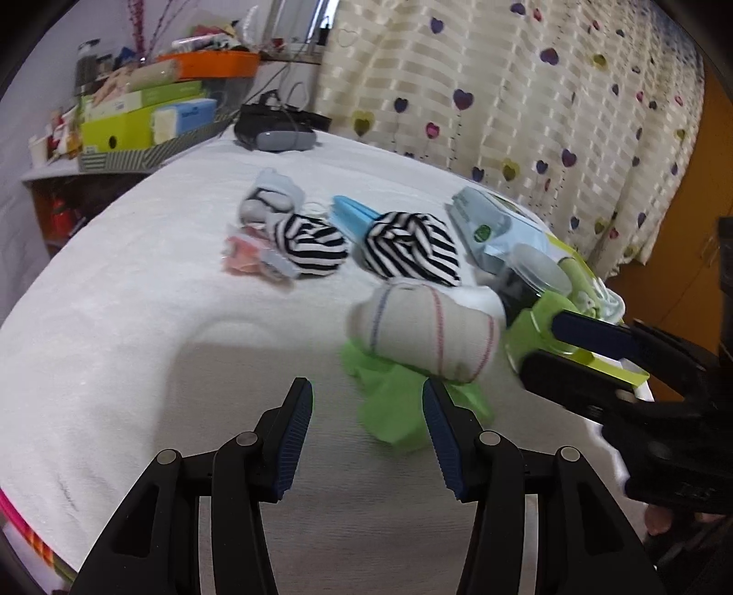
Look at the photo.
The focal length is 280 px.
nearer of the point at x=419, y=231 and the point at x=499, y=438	The point at x=499, y=438.
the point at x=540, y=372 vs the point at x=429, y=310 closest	The point at x=540, y=372.
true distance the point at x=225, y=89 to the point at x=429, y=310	31.7 inches.
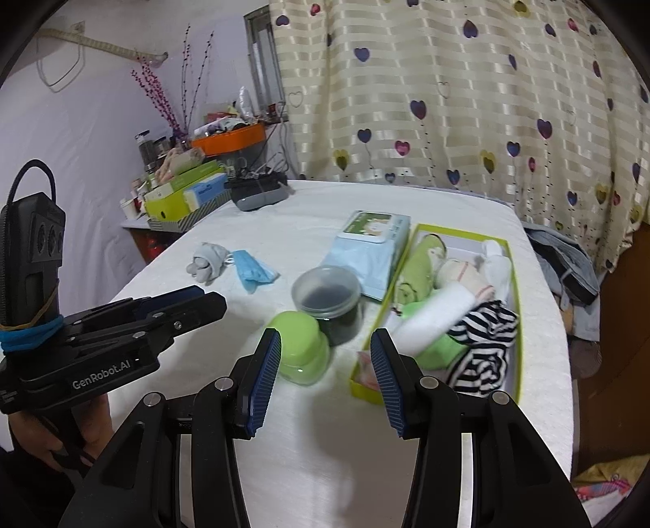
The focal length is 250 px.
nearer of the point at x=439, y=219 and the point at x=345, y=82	The point at x=439, y=219.
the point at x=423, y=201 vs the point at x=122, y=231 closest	The point at x=423, y=201.
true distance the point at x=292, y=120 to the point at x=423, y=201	18.3 inches.
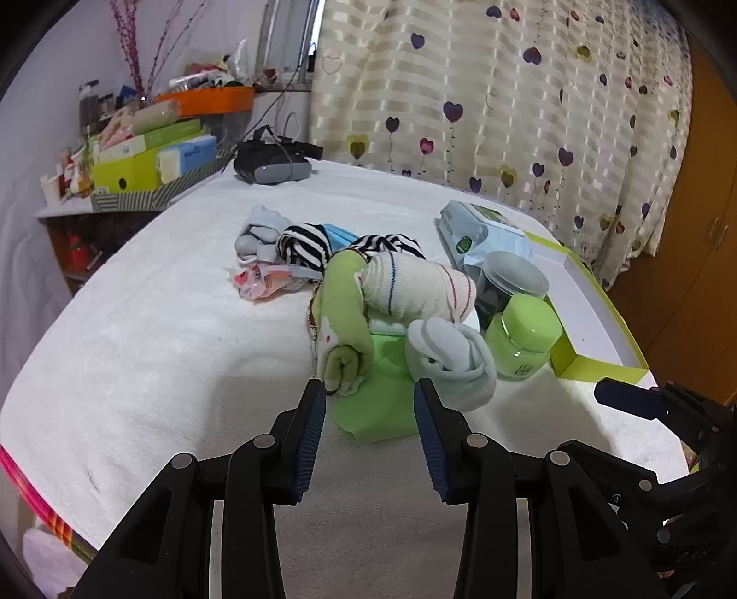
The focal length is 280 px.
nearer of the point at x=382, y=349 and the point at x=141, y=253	The point at x=382, y=349.
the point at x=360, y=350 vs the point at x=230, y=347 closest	The point at x=360, y=350.
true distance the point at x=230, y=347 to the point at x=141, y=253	8.2 inches.
